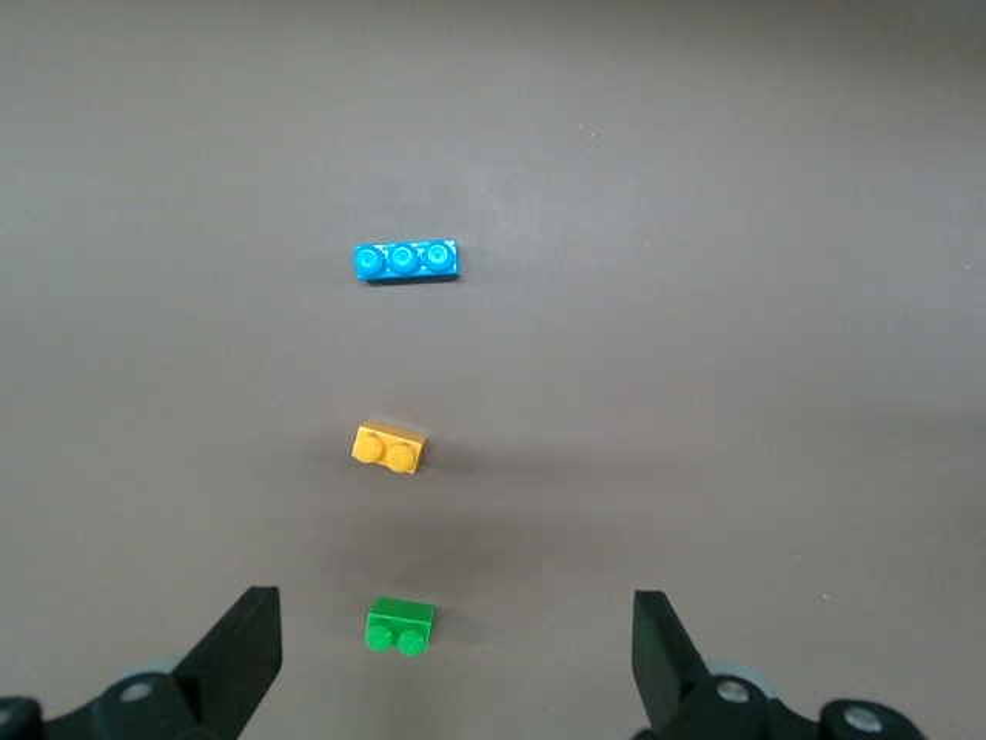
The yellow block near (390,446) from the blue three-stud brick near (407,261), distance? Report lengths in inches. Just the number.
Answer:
6.8
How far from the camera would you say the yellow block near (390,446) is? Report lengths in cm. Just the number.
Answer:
56.5
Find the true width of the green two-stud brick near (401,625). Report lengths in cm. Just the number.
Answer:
6.3
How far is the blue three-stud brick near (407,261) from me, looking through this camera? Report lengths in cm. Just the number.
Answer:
54.1
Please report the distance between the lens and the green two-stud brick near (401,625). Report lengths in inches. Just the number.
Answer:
23.0
